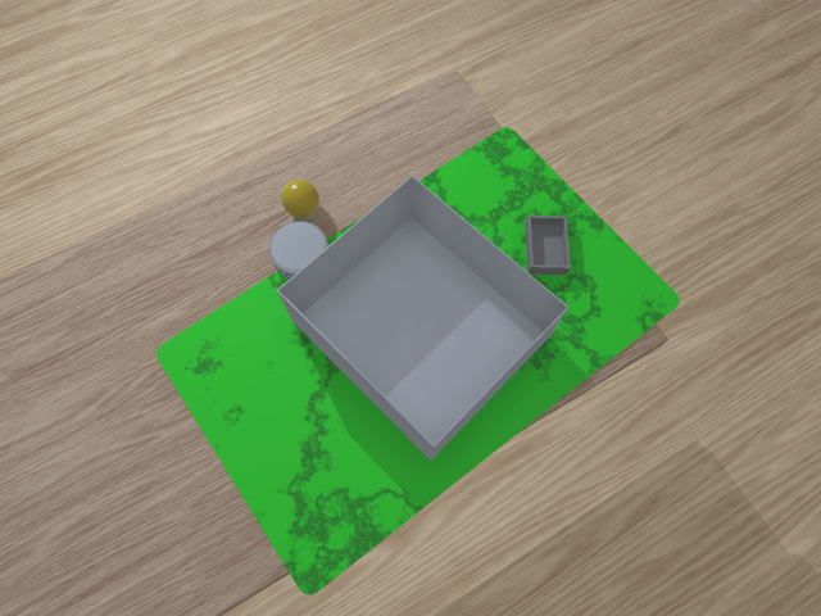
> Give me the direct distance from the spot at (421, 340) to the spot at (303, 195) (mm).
275
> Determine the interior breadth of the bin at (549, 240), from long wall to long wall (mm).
50
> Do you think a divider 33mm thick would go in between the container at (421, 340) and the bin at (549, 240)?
Yes.
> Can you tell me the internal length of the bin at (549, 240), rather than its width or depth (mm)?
78
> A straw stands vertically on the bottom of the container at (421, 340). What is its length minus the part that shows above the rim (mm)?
109
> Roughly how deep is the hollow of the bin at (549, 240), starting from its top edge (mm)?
20
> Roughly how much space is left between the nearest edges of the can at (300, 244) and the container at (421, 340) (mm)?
27
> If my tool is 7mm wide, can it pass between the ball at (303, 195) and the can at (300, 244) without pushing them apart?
Yes.
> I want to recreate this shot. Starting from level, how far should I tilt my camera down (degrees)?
68
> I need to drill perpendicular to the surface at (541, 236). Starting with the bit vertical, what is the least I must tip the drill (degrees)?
0
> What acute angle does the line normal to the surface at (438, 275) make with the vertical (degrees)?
0
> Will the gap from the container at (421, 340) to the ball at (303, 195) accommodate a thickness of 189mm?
No.
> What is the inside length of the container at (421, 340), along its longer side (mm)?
272
